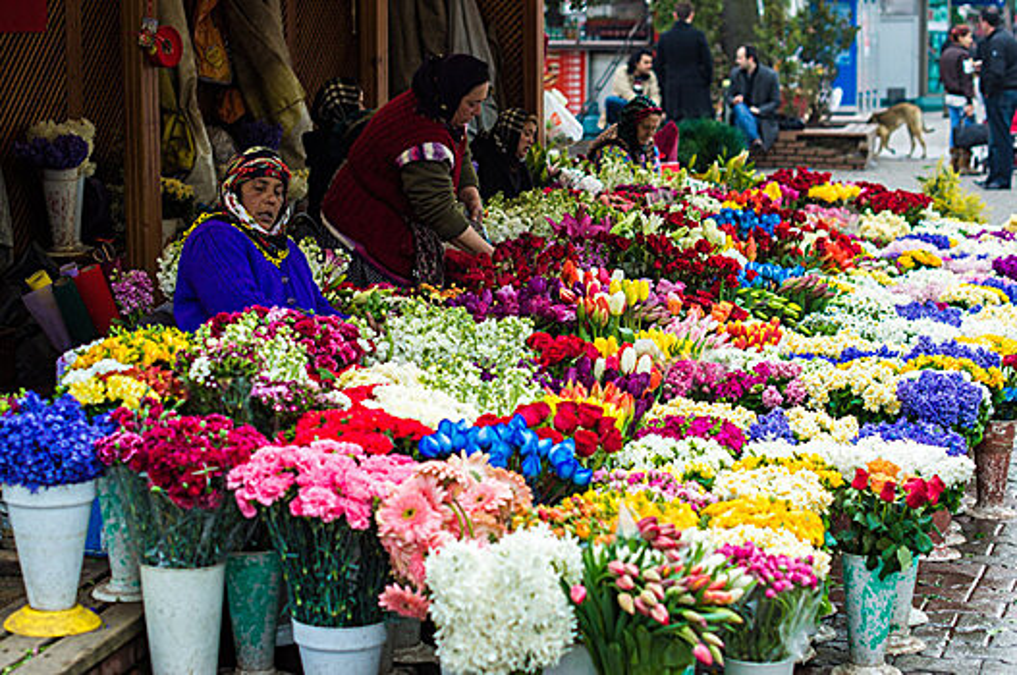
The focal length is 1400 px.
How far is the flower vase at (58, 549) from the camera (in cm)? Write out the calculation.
Edge pixels: (48, 486), (54, 637)
True size ≈ 36.9 cm
Apparent size = √((54 - 48)² + (637 - 486)²) = 151 px
Distance = focal length · true size / apparent size = 1400 · 36.9 / 151 = 342.1 cm
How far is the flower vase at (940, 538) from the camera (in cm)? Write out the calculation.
Edge pixels: (938, 511), (945, 561)
True size ≈ 18.4 cm
Apparent size = √((945 - 938)² + (561 - 511)²) = 50 px
Distance = focal length · true size / apparent size = 1400 · 18.4 / 50 = 515.2 cm
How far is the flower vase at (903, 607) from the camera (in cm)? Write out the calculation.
Edge pixels: (914, 560), (919, 651)
True size ≈ 26.9 cm
Apparent size = √((919 - 914)² + (651 - 560)²) = 91 px
Distance = focal length · true size / apparent size = 1400 · 26.9 / 91 = 413.8 cm
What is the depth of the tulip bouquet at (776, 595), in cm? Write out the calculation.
Edge pixels: (752, 542), (752, 662)
True size ≈ 27.3 cm
Apparent size = 662 - 542 = 120 px
Distance = focal length · true size / apparent size = 1400 · 27.3 / 120 = 318.5 cm
